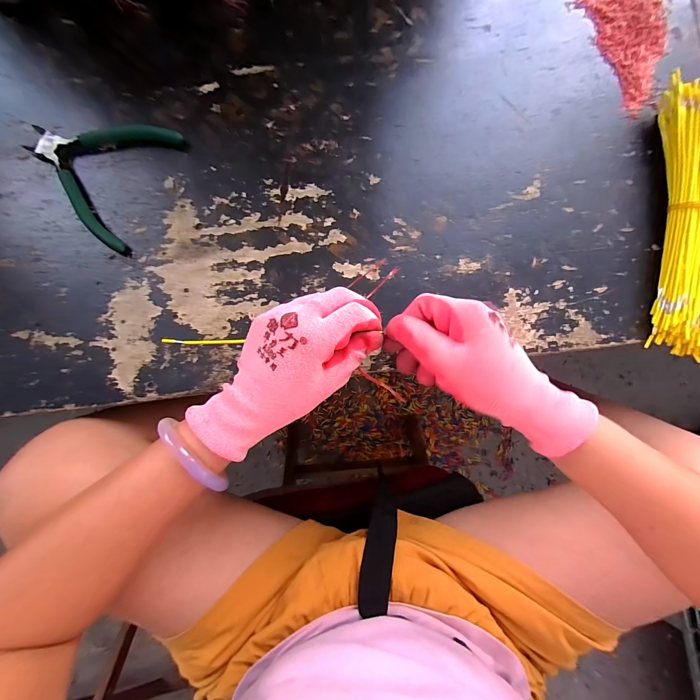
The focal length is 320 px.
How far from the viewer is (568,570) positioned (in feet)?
1.124

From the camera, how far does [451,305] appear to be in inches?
8.94

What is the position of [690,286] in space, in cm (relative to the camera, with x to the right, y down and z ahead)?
(31.1, -5.8, 29.1)

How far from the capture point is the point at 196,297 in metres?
0.315

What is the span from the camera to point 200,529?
31.2 centimetres

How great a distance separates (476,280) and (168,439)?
0.298 m

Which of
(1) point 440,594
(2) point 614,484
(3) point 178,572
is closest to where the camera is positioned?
(2) point 614,484

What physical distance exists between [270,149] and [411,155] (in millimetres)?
145

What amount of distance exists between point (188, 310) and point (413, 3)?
0.401 metres

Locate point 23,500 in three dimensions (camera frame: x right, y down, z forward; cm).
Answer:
(-25.8, 11.9, 25.1)

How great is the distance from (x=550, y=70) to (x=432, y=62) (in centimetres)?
12.2

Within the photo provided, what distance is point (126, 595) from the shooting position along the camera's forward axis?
0.268m

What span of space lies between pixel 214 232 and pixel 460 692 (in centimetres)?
40.2

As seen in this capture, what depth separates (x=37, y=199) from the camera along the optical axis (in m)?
0.323

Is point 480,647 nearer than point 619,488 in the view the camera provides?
No

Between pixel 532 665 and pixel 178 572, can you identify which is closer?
pixel 178 572

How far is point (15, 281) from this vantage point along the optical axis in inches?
12.24

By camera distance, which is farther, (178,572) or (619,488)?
(178,572)

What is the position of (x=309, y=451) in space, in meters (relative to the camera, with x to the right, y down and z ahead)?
(-0.109, 0.272, 0.856)

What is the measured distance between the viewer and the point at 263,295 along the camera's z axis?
31.4cm

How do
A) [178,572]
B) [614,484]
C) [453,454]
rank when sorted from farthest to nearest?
[453,454]
[178,572]
[614,484]

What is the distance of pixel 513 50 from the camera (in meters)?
0.332

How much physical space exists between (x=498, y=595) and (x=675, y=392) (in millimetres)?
950
